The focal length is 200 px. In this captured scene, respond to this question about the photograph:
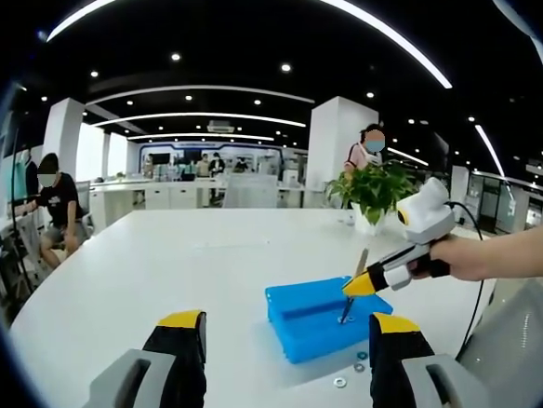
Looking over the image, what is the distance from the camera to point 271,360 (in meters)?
0.194

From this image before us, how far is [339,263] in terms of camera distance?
19.65 inches

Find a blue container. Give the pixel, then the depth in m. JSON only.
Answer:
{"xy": [307, 324], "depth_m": 0.264}

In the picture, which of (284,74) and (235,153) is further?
(235,153)

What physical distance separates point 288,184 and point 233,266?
320.8cm

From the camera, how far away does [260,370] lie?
0.176 m

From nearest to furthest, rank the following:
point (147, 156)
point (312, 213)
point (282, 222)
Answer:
point (282, 222) → point (312, 213) → point (147, 156)

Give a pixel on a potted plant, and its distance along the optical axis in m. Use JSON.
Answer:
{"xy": [372, 191], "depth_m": 0.666}

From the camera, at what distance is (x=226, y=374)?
16.5 cm

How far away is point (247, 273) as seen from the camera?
0.428m

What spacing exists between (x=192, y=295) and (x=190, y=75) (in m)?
3.581

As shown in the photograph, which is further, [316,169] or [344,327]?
[316,169]

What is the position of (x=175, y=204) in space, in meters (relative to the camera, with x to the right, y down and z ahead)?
(-1.288, -0.012, 2.397)

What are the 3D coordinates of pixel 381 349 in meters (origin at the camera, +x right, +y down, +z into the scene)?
(0.045, 0.061, 0.055)

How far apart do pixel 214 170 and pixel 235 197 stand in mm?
3582

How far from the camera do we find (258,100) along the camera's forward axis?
12.721 ft

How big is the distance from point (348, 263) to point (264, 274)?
240 mm

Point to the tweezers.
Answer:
(347, 308)

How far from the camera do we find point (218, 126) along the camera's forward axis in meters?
4.865

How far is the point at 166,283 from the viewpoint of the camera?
0.346 metres
